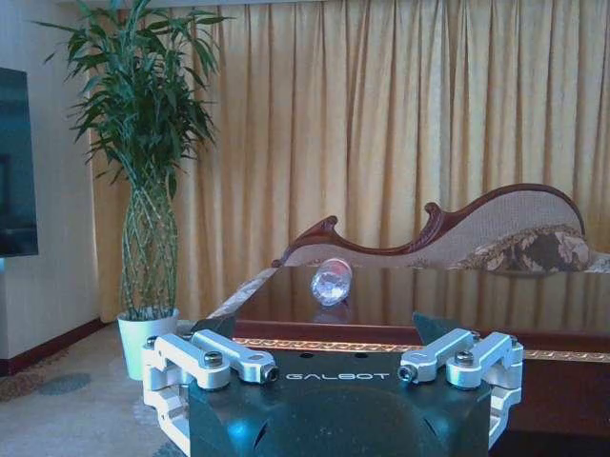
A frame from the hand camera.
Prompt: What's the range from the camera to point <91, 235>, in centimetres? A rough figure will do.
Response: Approximately 278 centimetres

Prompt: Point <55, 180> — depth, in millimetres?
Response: Approximately 2444 millimetres

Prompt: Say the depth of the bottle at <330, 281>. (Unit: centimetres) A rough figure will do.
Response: Approximately 63 centimetres

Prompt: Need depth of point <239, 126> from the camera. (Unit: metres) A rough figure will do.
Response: Approximately 2.67 metres

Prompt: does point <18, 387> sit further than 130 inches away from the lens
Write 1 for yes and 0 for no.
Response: 0

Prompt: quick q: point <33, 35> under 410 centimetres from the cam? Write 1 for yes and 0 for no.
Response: 1

